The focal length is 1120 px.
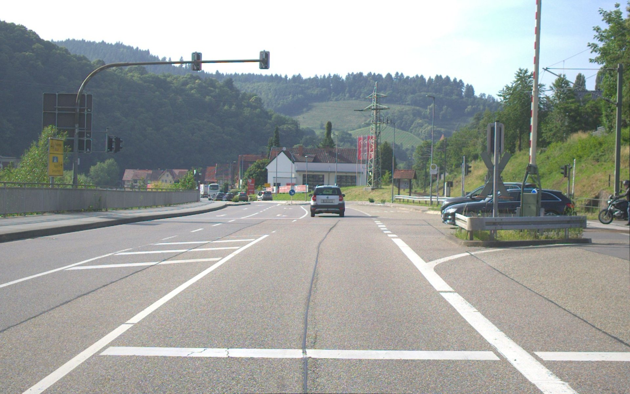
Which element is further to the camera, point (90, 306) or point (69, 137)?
point (69, 137)

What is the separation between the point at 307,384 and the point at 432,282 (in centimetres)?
897

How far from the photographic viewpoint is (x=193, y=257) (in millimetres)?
22151

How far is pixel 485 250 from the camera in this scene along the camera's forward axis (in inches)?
1002

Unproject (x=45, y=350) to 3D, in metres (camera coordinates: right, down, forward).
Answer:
(-2.35, 1.37, 9.87)

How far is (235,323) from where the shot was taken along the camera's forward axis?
11.9m

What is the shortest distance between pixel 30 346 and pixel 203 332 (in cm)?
181

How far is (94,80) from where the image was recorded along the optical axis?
49175 millimetres

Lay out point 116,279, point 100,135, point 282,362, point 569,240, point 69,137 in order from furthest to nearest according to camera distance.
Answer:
point 100,135
point 69,137
point 569,240
point 116,279
point 282,362

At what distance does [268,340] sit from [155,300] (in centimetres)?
366

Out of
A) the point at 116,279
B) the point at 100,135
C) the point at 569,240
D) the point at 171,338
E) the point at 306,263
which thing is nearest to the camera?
the point at 171,338

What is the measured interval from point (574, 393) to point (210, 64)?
42.1 m

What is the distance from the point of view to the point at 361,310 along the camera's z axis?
13.3 metres

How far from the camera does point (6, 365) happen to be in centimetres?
912

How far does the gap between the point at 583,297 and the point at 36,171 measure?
34.8 meters

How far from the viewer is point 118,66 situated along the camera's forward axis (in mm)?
48924

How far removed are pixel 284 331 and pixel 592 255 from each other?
45.8 feet

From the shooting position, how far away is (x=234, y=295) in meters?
14.8

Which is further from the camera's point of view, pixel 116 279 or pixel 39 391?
pixel 116 279

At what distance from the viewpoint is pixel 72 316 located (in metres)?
12.3

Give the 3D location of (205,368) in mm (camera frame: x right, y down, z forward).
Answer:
(-871, 1405, 9088)

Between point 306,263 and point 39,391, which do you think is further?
point 306,263

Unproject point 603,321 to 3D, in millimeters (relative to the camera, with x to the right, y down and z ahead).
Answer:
(3208, 1413, 12415)
